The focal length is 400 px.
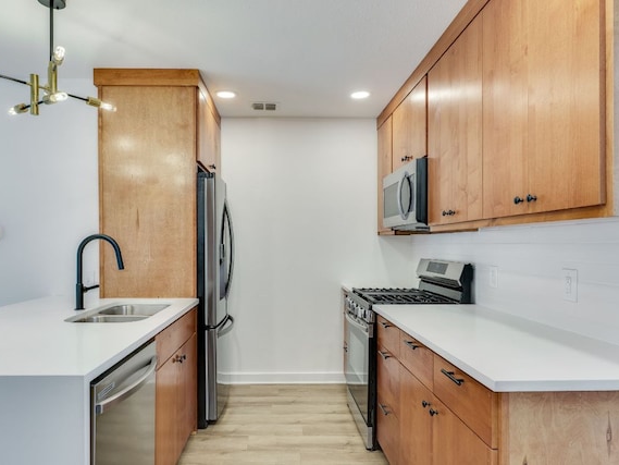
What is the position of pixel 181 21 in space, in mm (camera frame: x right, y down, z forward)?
(-642, -1055, 1976)

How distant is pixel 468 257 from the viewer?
2548mm

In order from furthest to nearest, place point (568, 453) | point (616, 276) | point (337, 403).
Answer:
point (337, 403) → point (616, 276) → point (568, 453)

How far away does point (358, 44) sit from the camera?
2234mm

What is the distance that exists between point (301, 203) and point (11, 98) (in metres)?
2.26

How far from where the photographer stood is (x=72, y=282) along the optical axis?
2.67 m

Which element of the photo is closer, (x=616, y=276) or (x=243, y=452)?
(x=616, y=276)

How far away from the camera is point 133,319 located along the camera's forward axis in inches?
86.7

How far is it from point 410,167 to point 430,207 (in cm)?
30

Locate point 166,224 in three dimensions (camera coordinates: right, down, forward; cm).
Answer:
(-93, -5, 257)

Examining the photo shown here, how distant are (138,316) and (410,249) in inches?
93.8

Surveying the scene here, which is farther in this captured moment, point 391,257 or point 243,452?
point 391,257

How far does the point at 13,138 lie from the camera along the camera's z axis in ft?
8.71

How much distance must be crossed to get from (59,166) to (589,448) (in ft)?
10.2

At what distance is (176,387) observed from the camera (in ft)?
6.94

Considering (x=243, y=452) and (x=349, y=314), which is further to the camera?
(x=349, y=314)

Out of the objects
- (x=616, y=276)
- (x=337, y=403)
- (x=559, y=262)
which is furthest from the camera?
(x=337, y=403)

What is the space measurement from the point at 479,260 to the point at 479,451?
1385 millimetres

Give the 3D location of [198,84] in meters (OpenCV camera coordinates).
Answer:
(-0.72, -0.96, 2.57)

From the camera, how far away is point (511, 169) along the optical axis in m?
1.51

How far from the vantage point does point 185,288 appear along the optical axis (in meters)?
2.58

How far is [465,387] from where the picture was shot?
50.8 inches

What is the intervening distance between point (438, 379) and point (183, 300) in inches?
65.2
